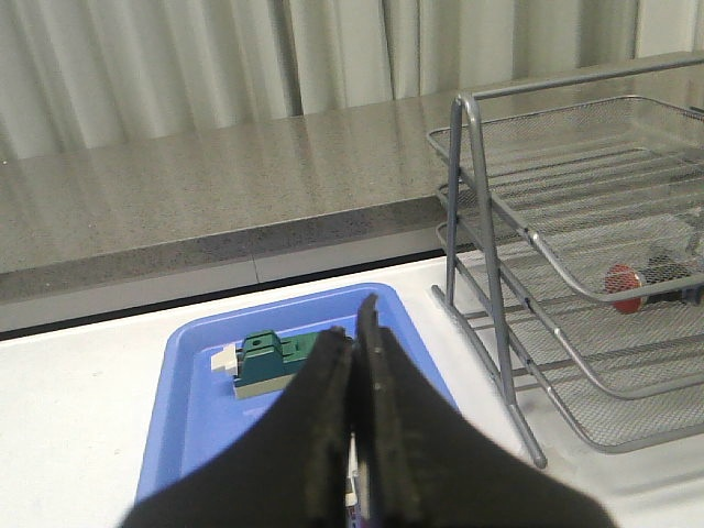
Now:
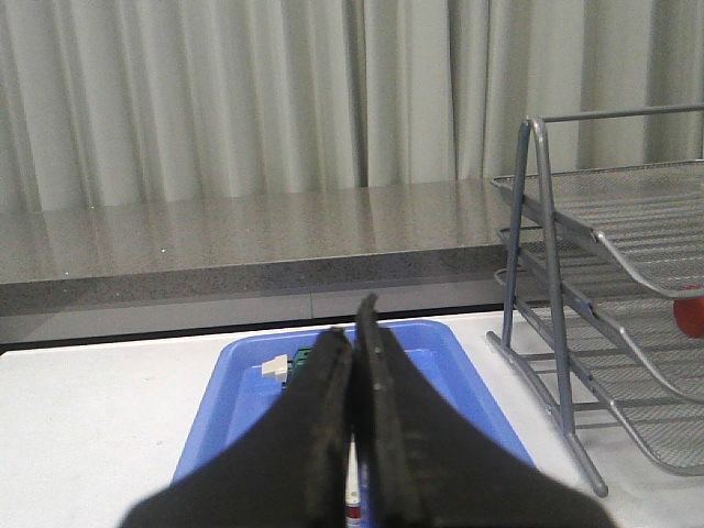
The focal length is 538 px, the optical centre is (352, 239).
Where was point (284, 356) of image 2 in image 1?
[232, 346]
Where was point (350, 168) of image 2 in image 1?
[282, 95]
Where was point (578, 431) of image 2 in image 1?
[517, 397]
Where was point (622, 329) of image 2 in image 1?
[556, 329]
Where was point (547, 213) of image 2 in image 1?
[482, 202]
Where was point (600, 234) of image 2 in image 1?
[534, 236]
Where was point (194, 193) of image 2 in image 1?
[115, 135]
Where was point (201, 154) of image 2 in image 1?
[116, 92]
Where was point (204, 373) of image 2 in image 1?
[153, 362]
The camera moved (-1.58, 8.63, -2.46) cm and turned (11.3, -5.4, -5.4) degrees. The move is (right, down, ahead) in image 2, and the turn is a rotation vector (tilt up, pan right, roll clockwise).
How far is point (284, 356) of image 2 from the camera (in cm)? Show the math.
In image 1: (232, 346)
Lens distortion: small
With the camera's turn undone = (232, 346) rotated by (-11.3, 5.4, 5.4) degrees = (264, 449)
Shift in y = 449 − 356 = 93 px
Pixels from centre = 449 − 239 = 210 px
Depth = (focal length × move down − pixels from centre × move ahead) ÷ shift = (538 × 8.63 − 210 × (-2.46)) ÷ 93 = (4642.94 − (-516.6)) ÷ 93 = 5159.54 ÷ 93 = 55.5 cm
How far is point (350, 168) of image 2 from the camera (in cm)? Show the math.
In image 1: (282, 95)
Lens distortion: small
With the camera's turn undone = (282, 95) rotated by (-11.3, 5.4, 5.4) degrees = (343, 202)
Shift in y = 202 − 168 = 34 px
Pixels from centre = 202 − 239 = -37 px
Depth = (focal length × move down − pixels from centre × move ahead) ÷ shift = (538 × 8.63 − (-37) × (-2.46)) ÷ 34 = (4642.94 − 91.02) ÷ 34 = 4551.92 ÷ 34 = 133.9 cm
